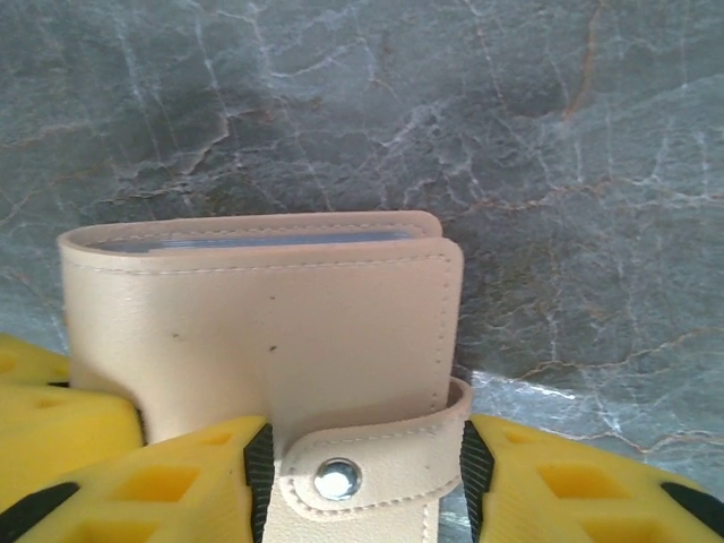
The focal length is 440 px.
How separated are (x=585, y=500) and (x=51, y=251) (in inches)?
5.85

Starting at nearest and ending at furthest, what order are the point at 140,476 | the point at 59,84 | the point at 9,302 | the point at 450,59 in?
the point at 140,476, the point at 450,59, the point at 59,84, the point at 9,302

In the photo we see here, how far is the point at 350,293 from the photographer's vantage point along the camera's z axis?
85mm

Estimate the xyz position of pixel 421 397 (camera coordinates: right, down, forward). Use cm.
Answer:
(1.2, 2.8, 9.4)

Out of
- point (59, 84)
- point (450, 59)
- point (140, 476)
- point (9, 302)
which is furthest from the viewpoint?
point (9, 302)

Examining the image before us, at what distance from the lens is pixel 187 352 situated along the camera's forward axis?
83mm

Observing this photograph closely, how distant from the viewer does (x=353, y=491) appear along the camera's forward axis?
0.309ft

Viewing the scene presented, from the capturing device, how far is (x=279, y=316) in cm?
8.4

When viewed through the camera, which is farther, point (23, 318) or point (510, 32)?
point (23, 318)

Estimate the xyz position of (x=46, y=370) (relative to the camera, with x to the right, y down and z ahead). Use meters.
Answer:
(-0.067, 0.022, 0.092)

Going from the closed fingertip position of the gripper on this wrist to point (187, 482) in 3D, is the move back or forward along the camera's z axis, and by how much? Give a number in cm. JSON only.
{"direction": "back", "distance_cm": 2.4}

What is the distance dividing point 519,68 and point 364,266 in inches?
1.99

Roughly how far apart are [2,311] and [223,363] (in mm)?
110

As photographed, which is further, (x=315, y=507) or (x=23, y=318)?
(x=23, y=318)

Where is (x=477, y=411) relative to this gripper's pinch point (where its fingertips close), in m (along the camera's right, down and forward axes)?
(0.028, 0.001, 0.019)

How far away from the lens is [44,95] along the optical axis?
0.12m

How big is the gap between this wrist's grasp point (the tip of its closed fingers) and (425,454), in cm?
1.4

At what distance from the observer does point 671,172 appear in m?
0.09

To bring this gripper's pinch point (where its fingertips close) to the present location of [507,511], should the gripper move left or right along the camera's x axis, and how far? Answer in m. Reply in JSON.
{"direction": "right", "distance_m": 0.021}

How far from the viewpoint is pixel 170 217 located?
118mm

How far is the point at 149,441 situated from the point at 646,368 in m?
0.11

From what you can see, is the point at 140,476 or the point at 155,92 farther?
the point at 155,92

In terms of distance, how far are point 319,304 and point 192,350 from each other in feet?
0.08

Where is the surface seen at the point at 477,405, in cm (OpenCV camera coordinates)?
(2.8, 3.5, 11.2)

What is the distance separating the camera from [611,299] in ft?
0.32

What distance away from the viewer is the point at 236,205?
0.11 metres
